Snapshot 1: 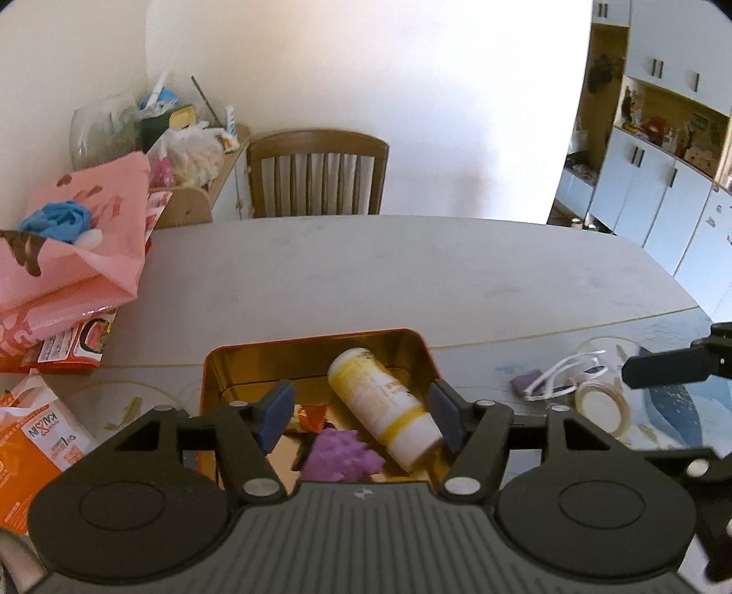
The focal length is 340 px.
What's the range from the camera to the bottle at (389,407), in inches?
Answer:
9.5 inches
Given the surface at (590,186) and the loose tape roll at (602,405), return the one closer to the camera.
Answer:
the loose tape roll at (602,405)
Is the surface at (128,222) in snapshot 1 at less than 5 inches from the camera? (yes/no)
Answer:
no
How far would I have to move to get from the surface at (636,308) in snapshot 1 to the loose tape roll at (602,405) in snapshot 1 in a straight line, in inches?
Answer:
11.4 inches
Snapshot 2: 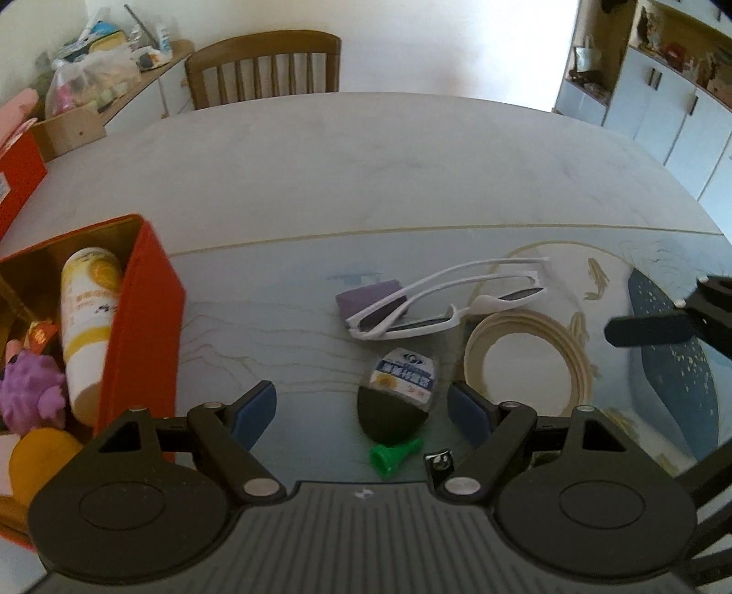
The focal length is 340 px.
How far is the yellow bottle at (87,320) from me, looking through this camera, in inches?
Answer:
5.1 inches
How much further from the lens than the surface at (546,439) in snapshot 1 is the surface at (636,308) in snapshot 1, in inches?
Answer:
14.5 inches
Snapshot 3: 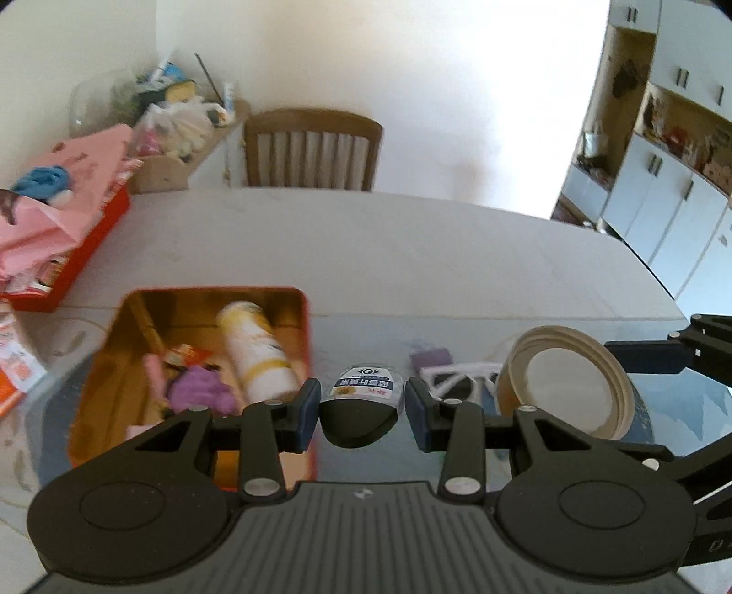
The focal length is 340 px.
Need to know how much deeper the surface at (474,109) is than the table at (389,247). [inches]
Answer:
22.2 inches
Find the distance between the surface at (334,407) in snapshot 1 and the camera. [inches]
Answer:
11.5 inches
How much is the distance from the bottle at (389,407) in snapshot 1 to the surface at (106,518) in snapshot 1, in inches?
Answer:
8.5 inches
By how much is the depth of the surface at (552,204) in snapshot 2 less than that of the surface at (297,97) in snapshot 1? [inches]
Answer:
26.0 inches
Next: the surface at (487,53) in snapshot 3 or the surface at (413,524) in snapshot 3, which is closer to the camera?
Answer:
the surface at (413,524) in snapshot 3
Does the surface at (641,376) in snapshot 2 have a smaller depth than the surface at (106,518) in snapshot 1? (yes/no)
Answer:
no
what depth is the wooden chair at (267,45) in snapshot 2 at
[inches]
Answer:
28.9 inches
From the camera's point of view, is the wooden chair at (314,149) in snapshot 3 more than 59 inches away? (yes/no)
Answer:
no
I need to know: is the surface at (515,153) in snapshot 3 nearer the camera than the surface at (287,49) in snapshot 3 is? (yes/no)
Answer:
no
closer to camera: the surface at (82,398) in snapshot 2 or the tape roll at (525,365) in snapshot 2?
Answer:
the surface at (82,398) in snapshot 2
